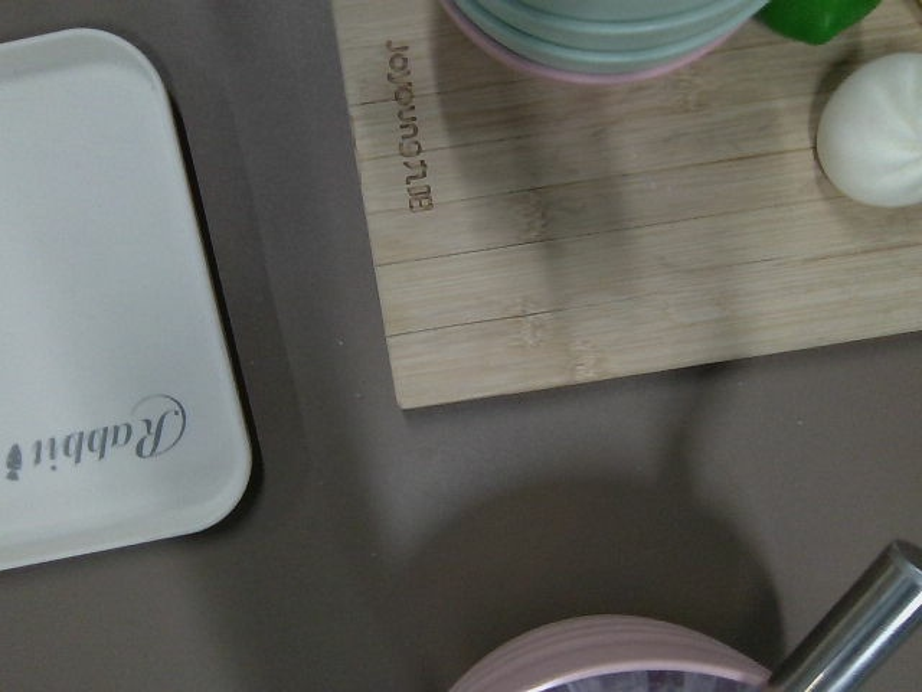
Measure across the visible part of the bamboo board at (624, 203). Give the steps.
Actual size ≈ 21.1 cm
Opposite edges: (365, 203), (857, 203)
Apparent size = 857 − 365 = 492 px
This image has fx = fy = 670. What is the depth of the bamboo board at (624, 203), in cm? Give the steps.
Depth = focal length × actual size ÷ apparent size = 670 × 21.1 ÷ 492 = 28.7 cm
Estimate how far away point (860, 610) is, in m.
0.194
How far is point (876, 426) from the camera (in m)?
0.314
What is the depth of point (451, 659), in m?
0.324
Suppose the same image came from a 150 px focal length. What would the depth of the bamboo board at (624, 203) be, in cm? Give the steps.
Depth = focal length × actual size ÷ apparent size = 150 × 21.1 ÷ 492 = 6.4 cm
